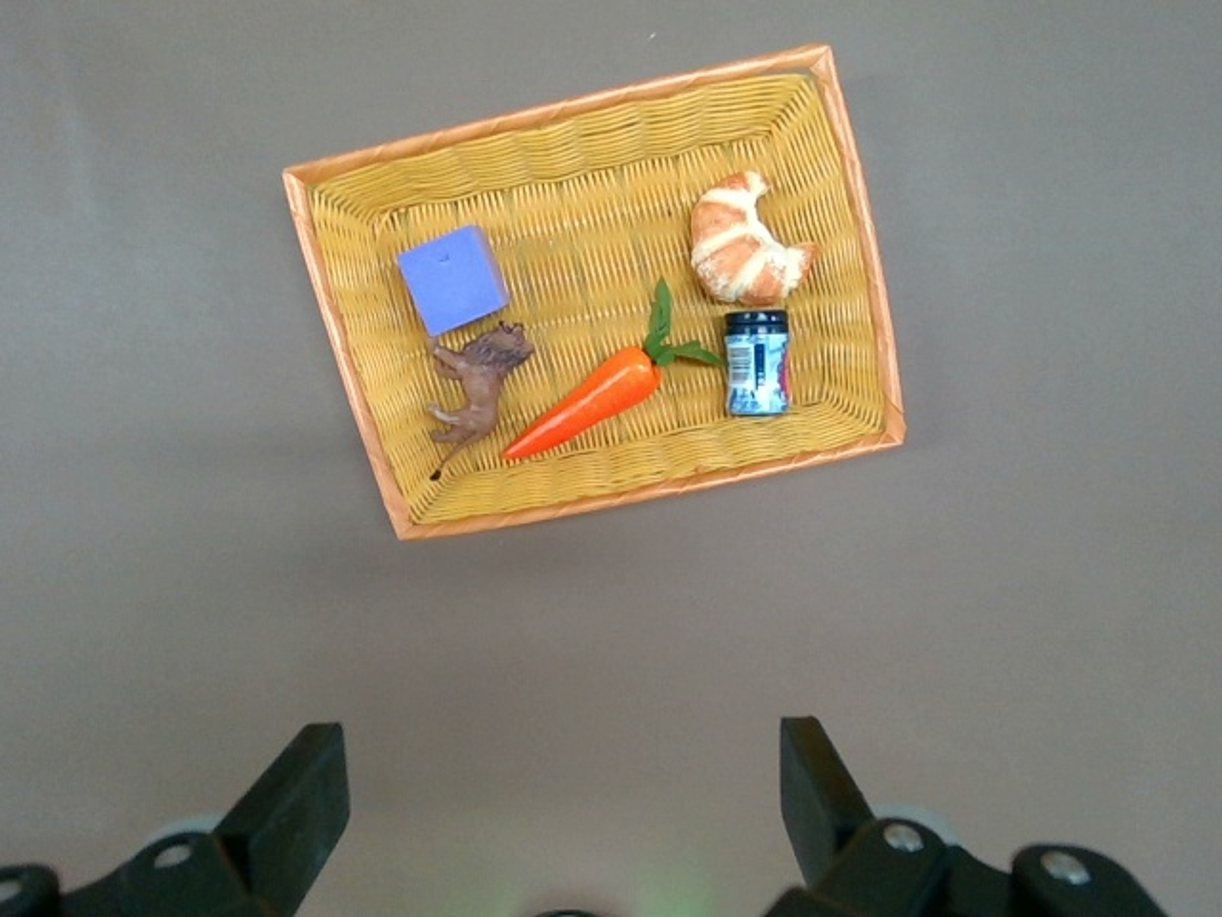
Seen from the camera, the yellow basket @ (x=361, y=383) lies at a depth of 531 millimeters.
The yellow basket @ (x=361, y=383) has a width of 384 millimeters.
